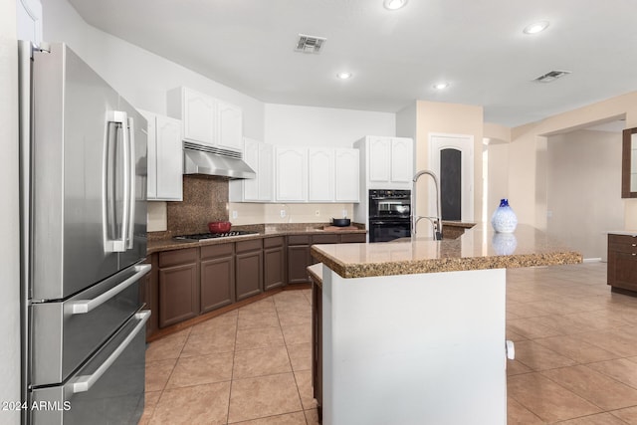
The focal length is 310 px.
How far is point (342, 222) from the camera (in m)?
5.031
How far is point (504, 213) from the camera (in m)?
1.758
